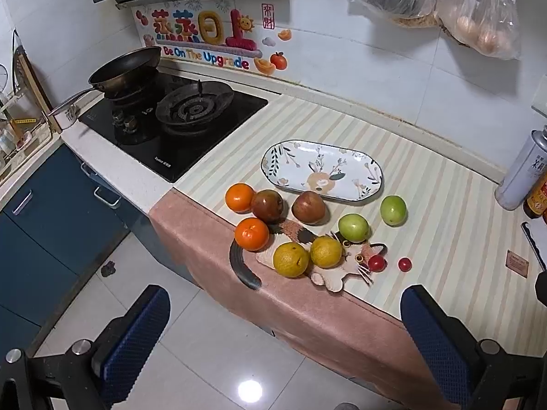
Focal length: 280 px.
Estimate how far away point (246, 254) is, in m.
0.545
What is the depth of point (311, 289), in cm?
49.6
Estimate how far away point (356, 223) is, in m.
0.523
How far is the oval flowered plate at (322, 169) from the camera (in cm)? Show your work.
Actual span ≈ 28.9 cm
Edge pixels: (262, 158), (383, 183)
Span in pixels = √((383 − 262)² + (183 − 158)²) = 124 px
Depth = focal length × actual span ÷ span in pixels = 280 × 28.9 ÷ 124 = 65.3 cm
